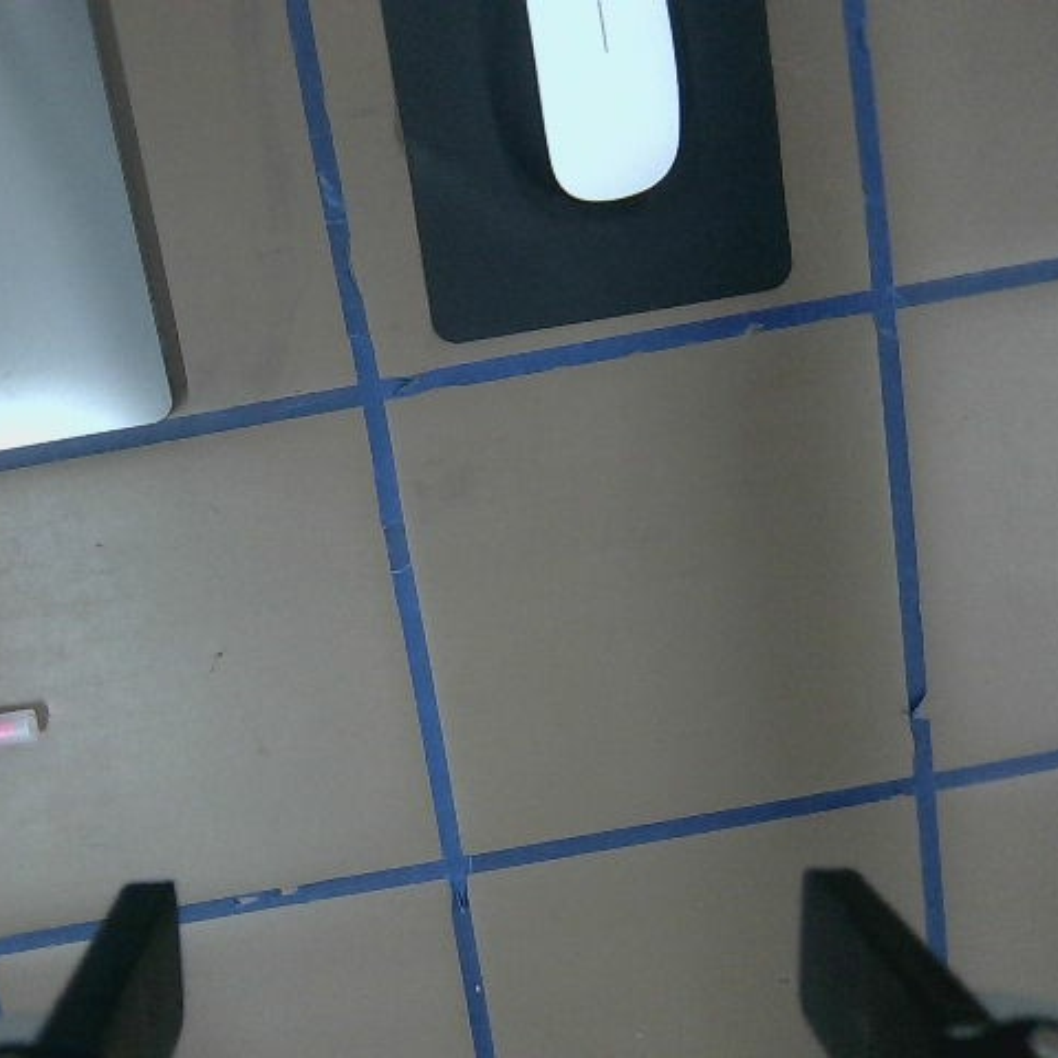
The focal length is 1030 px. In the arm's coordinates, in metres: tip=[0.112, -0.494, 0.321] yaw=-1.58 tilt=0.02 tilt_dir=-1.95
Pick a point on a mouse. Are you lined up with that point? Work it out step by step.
Mouse: pixel (602, 54)
Spot straight below the gripper: (423, 569)
Gap right in the image: about 0.081 m
Gap up in the image: about 0.226 m
Image right, in the arm's axes = (cos(yaw), sin(yaw)) = (cos(-1.58), sin(-1.58)) = (-0.009, -1.000)
Image up, in the arm's axes = (-sin(yaw), cos(yaw)) = (1.000, -0.009)
Move = gap right * image right + gap up * image up = 0.081 * (-0.009, -1.000) + 0.226 * (1.000, -0.009) = (0.225, -0.083) m
New position = tip + move = (0.112, -0.494) + (0.225, -0.083) = (0.337, -0.577) m
Length of the move = sqrt(0.225^2 + (-0.083)^2) = 0.240 m
Lined up (within 0.02 m)? 0.240 >= 0.02, so no
